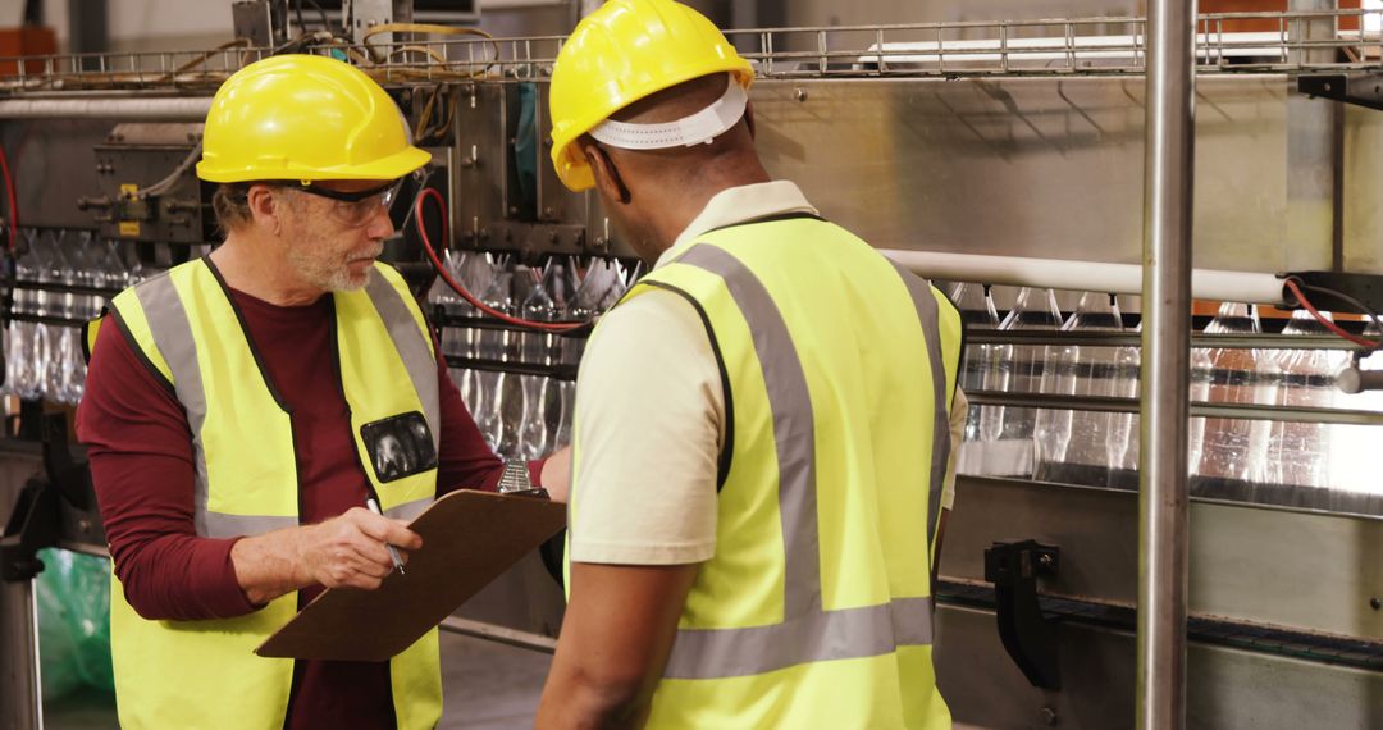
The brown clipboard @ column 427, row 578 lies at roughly 2.613 m from the camera.
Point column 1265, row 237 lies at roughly 2.636 m from the camera.
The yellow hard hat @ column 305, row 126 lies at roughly 2.723 m from the camera.
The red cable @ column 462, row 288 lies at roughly 3.227 m from the camera.
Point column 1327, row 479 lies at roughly 2.753 m from the camera.
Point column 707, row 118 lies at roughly 2.208 m from the camera.
